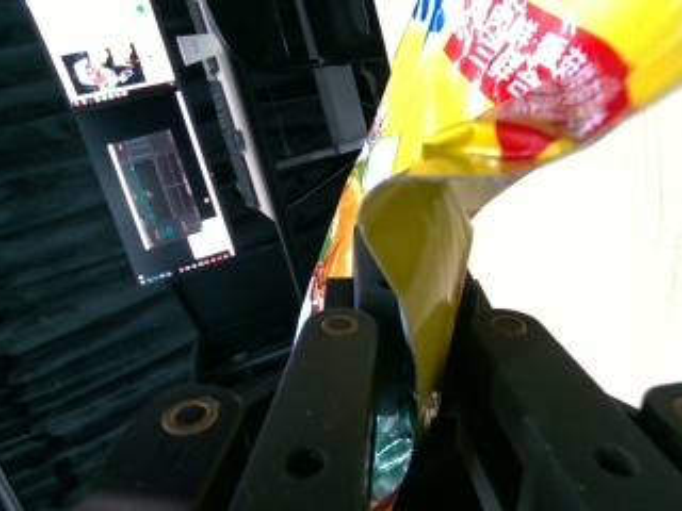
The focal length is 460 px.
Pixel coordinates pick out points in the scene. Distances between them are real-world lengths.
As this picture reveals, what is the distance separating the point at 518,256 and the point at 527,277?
2.2cm

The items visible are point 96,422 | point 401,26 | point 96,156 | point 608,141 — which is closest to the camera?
point 608,141

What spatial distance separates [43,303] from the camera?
2.252 m

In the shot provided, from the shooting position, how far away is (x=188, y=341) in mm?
2398

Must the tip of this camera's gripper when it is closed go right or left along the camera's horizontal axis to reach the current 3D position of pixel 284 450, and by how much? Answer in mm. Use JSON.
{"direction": "left", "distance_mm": 22}

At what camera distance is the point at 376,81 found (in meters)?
1.765

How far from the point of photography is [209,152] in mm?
1825

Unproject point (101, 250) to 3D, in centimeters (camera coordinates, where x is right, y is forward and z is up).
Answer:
(-113.3, 225.0, 2.5)

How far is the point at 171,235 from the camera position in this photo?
1.820 meters

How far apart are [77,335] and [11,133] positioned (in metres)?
0.967

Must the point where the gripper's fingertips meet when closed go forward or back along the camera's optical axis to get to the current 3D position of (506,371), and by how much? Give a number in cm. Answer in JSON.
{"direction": "back", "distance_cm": 4.6}

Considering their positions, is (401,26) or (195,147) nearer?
(401,26)

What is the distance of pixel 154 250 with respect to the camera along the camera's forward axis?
5.979ft

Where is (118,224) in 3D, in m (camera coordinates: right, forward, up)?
(-0.840, 1.794, 0.117)

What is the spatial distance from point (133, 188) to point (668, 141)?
5.942 ft

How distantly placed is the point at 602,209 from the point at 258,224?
1727 millimetres

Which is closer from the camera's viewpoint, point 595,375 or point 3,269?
point 595,375

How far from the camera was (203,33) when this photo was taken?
1.380 meters

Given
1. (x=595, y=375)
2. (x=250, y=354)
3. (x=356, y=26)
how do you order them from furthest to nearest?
(x=250, y=354), (x=356, y=26), (x=595, y=375)

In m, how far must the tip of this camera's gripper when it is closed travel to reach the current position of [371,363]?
0.046

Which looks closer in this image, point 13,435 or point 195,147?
point 195,147

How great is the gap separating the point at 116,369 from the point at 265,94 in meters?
1.531

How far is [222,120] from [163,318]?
1150mm

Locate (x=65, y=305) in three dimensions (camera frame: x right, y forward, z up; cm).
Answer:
(-131.2, 226.8, -23.9)

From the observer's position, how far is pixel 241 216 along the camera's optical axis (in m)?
1.900

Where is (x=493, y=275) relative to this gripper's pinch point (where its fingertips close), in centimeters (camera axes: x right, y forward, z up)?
(14.9, 38.2, -2.0)

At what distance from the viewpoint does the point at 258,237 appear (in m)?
1.954
